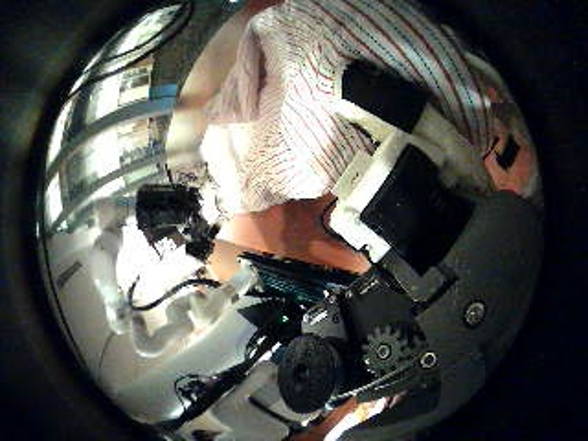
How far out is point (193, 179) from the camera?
28.6cm

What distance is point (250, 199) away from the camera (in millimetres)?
272

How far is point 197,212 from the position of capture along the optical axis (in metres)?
0.29

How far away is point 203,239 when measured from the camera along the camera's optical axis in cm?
31.1

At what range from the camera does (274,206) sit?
10.47 inches

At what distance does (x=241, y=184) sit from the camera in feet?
0.87

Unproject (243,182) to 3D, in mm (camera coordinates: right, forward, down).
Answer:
(-89, 258, -66)

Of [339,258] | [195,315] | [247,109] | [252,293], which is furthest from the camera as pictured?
[252,293]

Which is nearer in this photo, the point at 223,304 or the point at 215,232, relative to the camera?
the point at 215,232

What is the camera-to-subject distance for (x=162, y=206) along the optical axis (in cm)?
22.4

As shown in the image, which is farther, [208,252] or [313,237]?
[208,252]

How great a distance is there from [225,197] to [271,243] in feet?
0.56

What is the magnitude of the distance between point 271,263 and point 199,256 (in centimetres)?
28.0

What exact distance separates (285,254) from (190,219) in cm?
23.6

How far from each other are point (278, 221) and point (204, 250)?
19.9 centimetres

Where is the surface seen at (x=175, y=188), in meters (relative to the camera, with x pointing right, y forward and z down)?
(-0.250, 0.248, -0.063)

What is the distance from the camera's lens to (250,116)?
0.18 meters

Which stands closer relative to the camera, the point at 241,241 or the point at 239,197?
the point at 239,197

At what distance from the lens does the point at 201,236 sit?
1.023 ft

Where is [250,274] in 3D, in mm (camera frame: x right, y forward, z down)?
(-171, 581, 258)

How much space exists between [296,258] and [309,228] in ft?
0.30

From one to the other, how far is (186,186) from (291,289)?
0.47 m

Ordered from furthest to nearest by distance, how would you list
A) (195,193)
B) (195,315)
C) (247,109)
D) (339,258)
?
1. (195,315)
2. (195,193)
3. (339,258)
4. (247,109)
